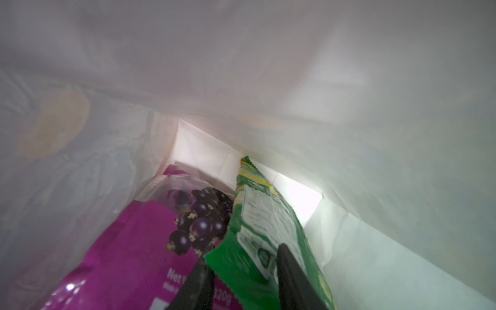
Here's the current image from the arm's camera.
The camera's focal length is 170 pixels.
Question: Straight-line distance, gripper fingertips to the yellow-green packet at (257, 220)? Round it.
Answer: 2 centimetres

